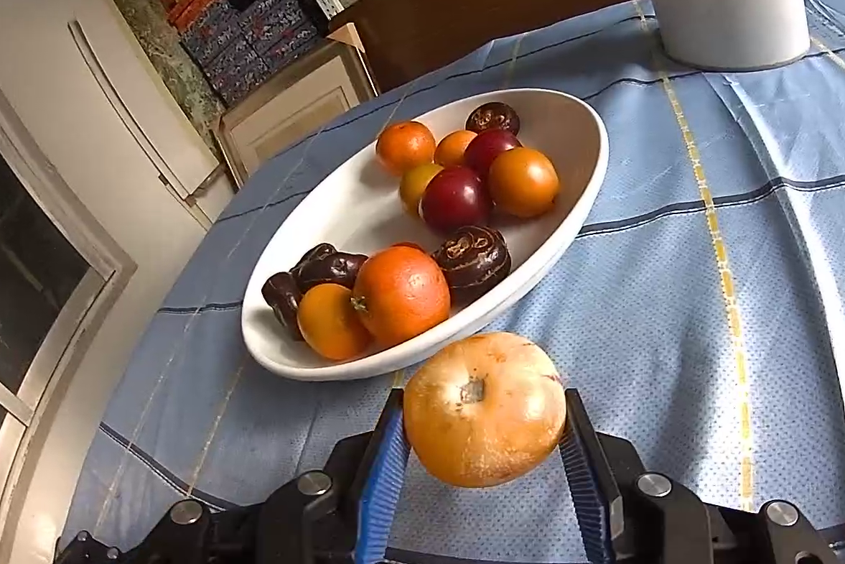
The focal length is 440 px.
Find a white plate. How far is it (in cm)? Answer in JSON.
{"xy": [353, 210], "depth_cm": 34.6}
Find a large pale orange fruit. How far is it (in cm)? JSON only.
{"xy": [484, 410], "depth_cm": 10.2}
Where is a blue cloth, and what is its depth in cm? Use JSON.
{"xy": [820, 316], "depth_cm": 13.7}
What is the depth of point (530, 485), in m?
0.15
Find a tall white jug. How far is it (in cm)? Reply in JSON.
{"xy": [724, 15], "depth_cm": 24.7}
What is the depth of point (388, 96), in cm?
58.2
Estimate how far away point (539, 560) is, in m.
0.13
